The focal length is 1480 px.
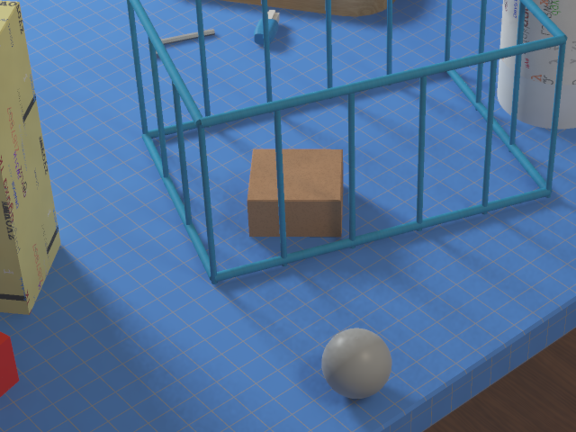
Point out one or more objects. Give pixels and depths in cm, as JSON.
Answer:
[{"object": "plug", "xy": [272, 25], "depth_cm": 122.4}]

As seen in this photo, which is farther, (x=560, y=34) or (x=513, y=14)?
(x=513, y=14)

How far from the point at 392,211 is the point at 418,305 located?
10.0 cm

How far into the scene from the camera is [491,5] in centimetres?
126.0

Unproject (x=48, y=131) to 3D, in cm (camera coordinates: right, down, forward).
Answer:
(-18.5, -6.5, 113.9)

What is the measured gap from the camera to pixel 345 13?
4.112ft

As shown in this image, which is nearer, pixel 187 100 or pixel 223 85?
pixel 187 100

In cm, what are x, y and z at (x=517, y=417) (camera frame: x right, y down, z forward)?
(32.8, 28.8, 211.8)

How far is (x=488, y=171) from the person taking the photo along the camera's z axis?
1019 millimetres

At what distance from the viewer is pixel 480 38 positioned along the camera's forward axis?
1101 mm

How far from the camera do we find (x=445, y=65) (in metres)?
0.951

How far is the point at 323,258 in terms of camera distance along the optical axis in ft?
3.322

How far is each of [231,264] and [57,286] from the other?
0.390ft

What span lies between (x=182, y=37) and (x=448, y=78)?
0.226 metres

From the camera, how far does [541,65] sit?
3.570ft

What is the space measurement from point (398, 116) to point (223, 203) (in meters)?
0.166

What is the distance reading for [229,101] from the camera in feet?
3.815

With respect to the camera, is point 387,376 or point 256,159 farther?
point 256,159
